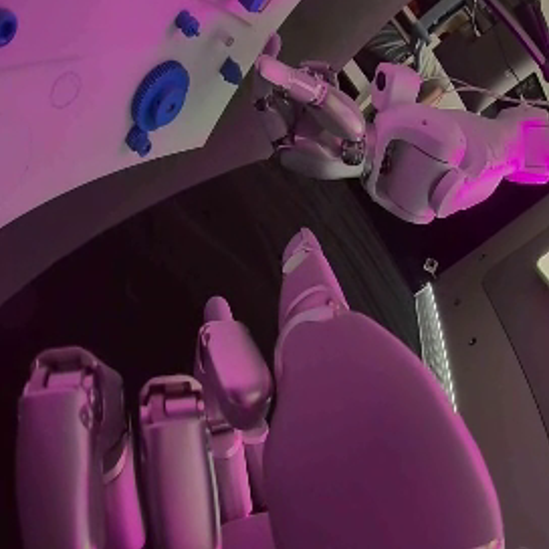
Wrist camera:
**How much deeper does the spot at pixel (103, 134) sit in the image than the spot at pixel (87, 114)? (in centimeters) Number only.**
3.3

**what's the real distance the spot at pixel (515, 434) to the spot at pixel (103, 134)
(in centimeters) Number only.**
189.4

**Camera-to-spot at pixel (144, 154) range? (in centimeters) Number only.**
26.0

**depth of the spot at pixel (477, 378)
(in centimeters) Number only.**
148.0

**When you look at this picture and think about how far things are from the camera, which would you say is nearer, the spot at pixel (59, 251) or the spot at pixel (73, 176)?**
spot at pixel (73, 176)

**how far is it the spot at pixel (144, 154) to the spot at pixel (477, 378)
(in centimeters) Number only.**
205.0

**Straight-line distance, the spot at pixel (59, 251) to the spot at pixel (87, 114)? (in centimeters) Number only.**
14.9

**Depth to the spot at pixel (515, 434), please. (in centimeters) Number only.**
103.5

